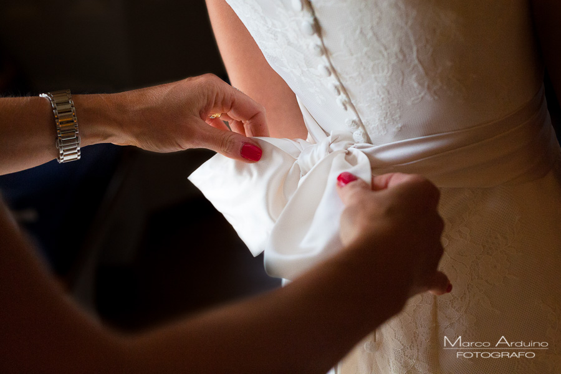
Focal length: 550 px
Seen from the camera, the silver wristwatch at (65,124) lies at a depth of 47 cm.
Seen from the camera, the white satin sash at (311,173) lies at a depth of 43 cm.
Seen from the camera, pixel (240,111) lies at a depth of 51 cm.
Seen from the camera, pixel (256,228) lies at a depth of 46 cm.
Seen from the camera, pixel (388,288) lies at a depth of 34 cm.
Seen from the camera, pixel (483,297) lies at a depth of 42 cm.
